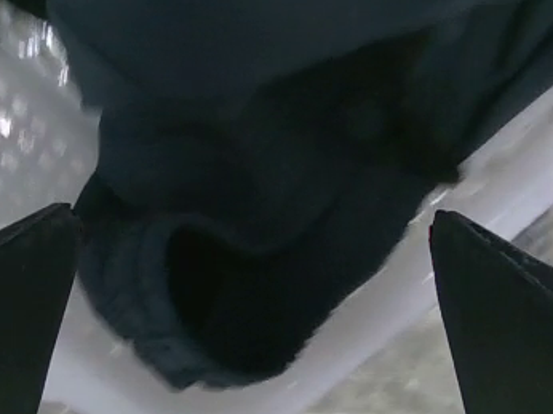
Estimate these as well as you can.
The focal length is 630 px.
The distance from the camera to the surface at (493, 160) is 21.6 centimeters.
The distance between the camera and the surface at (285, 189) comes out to 22.7 centimeters.
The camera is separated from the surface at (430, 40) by 22.4 centimeters.
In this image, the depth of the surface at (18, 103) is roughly 25.9 centimeters.
